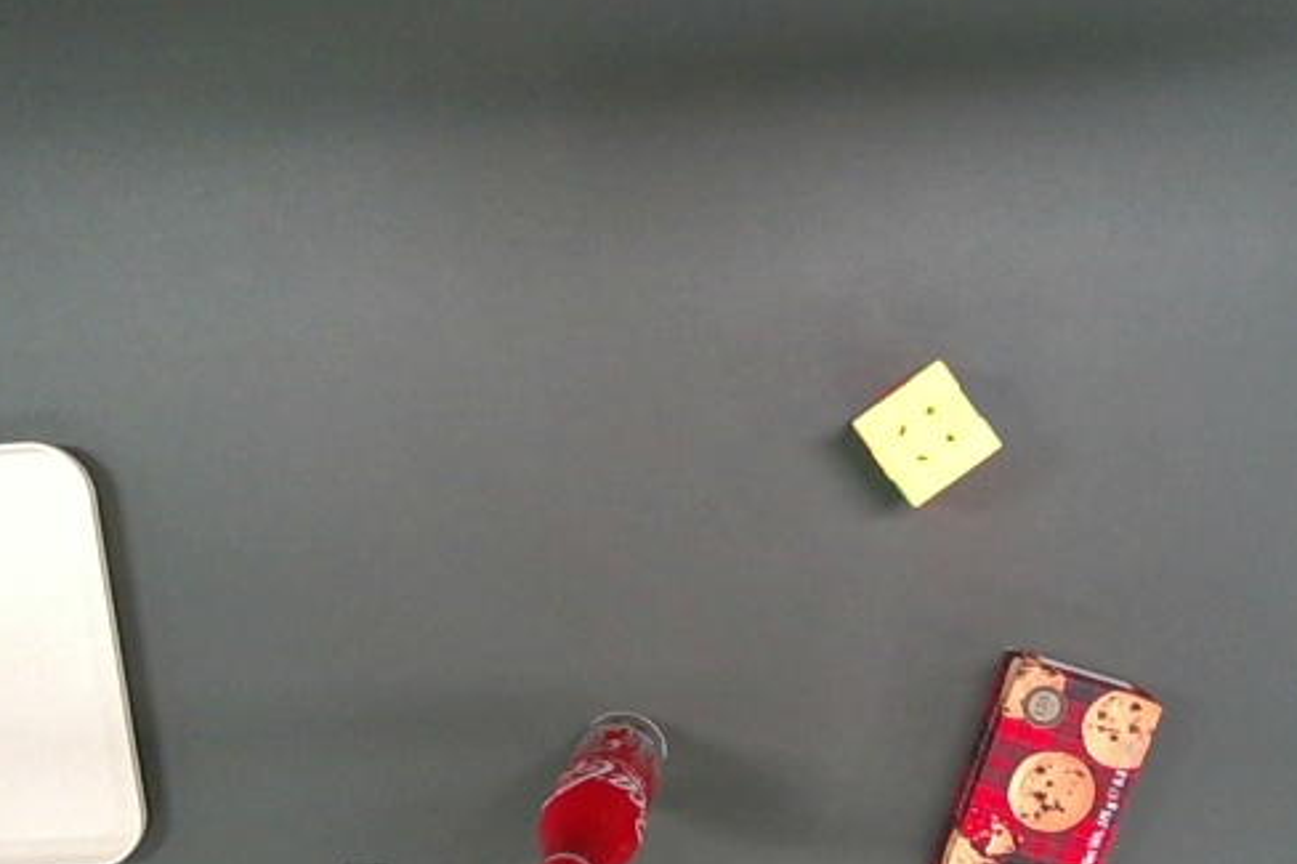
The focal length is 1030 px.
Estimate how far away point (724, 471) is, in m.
0.600
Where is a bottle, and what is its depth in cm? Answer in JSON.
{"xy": [591, 830], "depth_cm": 48.6}
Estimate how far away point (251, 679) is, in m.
0.629
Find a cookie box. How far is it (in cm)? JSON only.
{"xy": [1064, 743], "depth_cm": 57.3}
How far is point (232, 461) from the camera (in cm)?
61.2
